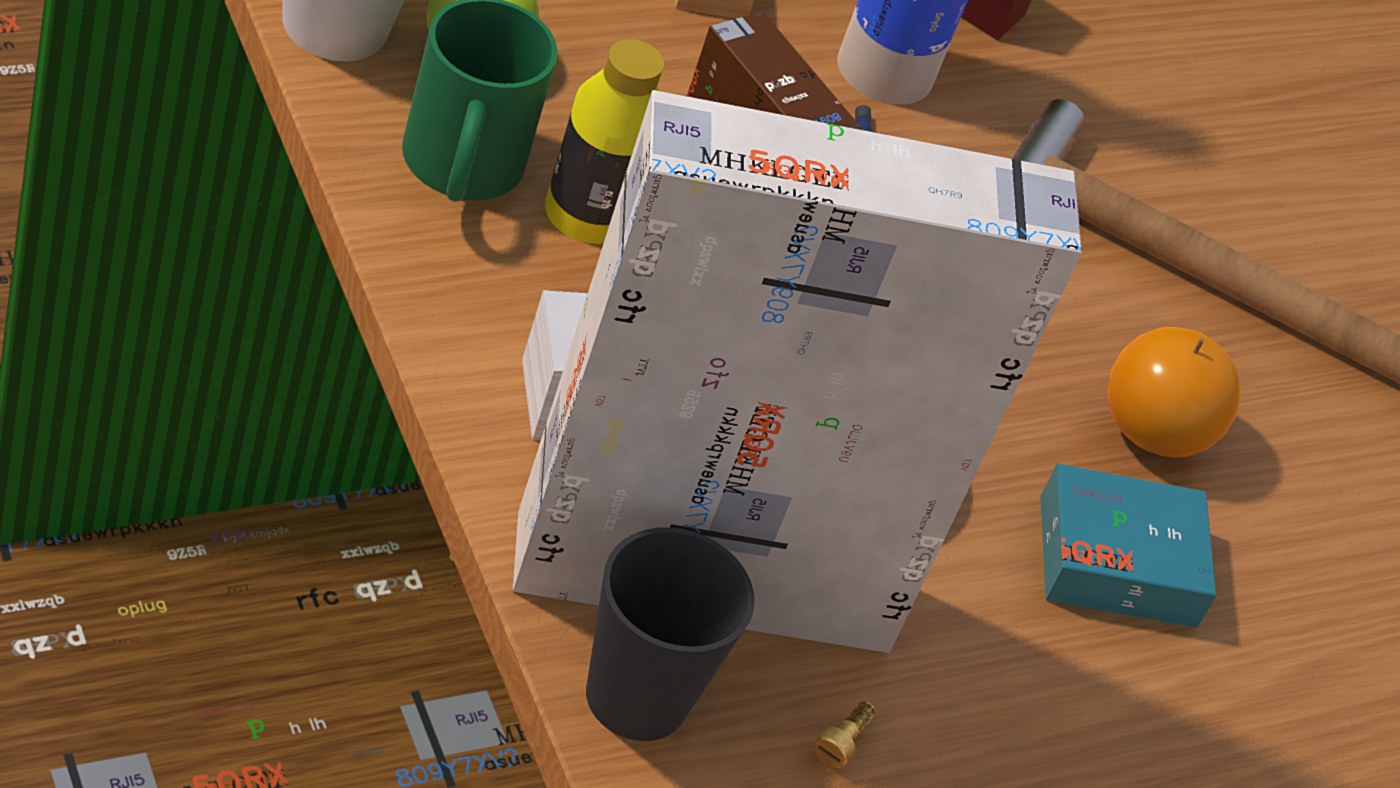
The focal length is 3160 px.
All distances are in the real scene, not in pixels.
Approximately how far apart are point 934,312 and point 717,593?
191mm

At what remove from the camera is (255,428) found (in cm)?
261.7

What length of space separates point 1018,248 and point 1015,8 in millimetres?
576

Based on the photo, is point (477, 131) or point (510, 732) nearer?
point (477, 131)

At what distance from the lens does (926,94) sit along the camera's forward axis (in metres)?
1.893

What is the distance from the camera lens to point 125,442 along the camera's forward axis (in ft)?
8.423

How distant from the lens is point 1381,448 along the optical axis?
5.873ft

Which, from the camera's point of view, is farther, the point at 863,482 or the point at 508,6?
the point at 508,6

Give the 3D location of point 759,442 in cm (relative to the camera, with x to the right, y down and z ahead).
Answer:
(2.8, 2.3, 148.5)

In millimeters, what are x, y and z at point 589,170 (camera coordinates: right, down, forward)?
(-60, -120, 1706)

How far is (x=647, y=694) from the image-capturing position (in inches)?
58.82

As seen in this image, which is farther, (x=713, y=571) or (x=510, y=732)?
(x=510, y=732)

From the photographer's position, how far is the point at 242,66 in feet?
7.487

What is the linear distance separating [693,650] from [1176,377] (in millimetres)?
373

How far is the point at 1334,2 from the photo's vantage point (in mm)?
2053

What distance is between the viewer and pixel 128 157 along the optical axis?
7.581 feet

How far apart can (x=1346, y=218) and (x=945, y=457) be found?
523 millimetres
